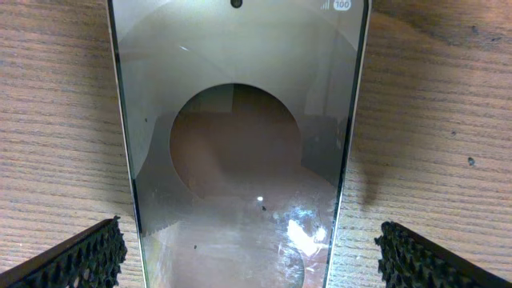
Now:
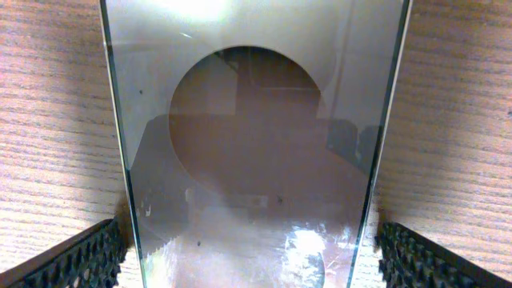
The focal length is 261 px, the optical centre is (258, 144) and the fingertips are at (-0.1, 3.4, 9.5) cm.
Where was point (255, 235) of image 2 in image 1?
[243, 239]
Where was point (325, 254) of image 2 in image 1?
[304, 254]
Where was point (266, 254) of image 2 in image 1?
[254, 255]
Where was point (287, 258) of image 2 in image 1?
[271, 257]
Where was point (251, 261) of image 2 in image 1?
[241, 261]
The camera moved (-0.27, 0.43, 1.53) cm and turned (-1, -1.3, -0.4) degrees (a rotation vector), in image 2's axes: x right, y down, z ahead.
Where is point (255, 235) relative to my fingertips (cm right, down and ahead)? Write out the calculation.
Match in image 1: (243, 239)
Lens distortion: small
Corrected for the turn = (243, 239) rotated by (1, 1.3, 0.4) degrees = (248, 234)
Shift in x = 248 - 255 = -7 px, too small to triangulate
Estimated depth ≈ 9.2 cm
Right of the camera = (x - centre x) * depth / focal length = (255 - 258) * 9.2 / 261 = -0.1 cm
Down from the camera = (y - centre y) * depth / focal length = (235 - 144) * 9.2 / 261 = 3.2 cm
From the fingertips = (right, down, depth) - fingertips = (-0.1, 3.2, 9.2) - (-0.1, 3.4, 9.5) = (0.0, -0.2, -0.3) cm
Would closing now pinch that exact spot? yes
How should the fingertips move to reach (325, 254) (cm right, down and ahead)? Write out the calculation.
Match in image 1: (304, 254)
Lens distortion: small
Corrected for the turn = (304, 254) rotated by (1, 1.3, 0.4) degrees = (309, 249)
Shift in x = 309 - 325 = -16 px
Pixels from centre = 309 - 258 = 51 px
Depth = (focal length * move right - pixels from centre * move ahead) / shift = (261 * (-0.27) - 51 * 1.53) / (-16) = (-70.47 - 78.03) / (-16) = -148.5 / (-16) = 9.3 cm
Right of the camera = (x - centre x) * depth / focal length = (325 - 258) * 9.3 / 261 = 2.4 cm
Down from the camera = (y - centre y) * depth / focal length = (254 - 144) * 9.3 / 261 = 3.9 cm
From the fingertips = (right, down, depth) - fingertips = (2.4, 3.9, 9.3) - (-0.1, 3.4, 9.5) = (2.5, 0.5, -0.2) cm
Would closing now pinch that exact spot? maybe
